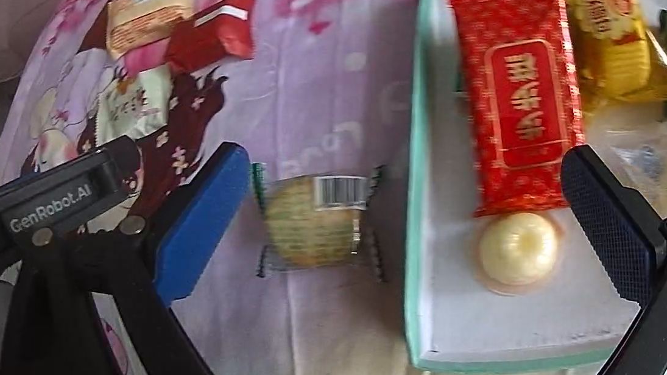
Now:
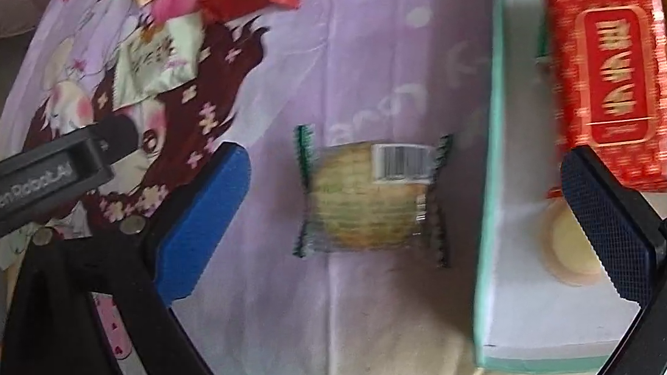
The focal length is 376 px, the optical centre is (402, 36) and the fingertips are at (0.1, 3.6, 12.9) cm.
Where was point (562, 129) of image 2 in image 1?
[477, 156]
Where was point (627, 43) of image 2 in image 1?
[534, 74]
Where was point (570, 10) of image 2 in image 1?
[479, 48]
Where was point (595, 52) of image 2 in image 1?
[504, 84]
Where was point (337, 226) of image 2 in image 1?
[288, 248]
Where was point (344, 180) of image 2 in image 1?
[292, 209]
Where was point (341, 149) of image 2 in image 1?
[288, 182]
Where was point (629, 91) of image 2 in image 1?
[538, 118]
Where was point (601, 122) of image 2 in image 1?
[512, 148]
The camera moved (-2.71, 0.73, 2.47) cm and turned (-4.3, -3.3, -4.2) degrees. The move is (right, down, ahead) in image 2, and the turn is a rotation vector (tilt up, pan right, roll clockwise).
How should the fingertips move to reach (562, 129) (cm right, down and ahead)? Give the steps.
In image 1: (477, 156)
Lens distortion: too large to triangulate
Depth by eye ≈ 15.0 cm
Right of the camera ≈ 7.0 cm
Down from the camera ≈ 4.1 cm
From the fingertips = (right, down, depth) - fingertips = (7.0, 4.1, 15.0) - (0.1, 3.6, 12.9) = (6.9, 0.5, 2.1) cm
Would the fingertips close on that exact spot? no
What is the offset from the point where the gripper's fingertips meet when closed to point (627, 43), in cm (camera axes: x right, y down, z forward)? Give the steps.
In image 1: (534, 74)
Lens distortion: too large to triangulate
Depth by eye ≈ 14.5 cm
Right of the camera ≈ 9.9 cm
Down from the camera ≈ 0.3 cm
From the fingertips = (right, down, depth) - fingertips = (9.9, 0.3, 14.5) - (0.1, 3.6, 12.9) = (9.8, -3.3, 1.6) cm
Would the fingertips close on that exact spot? no
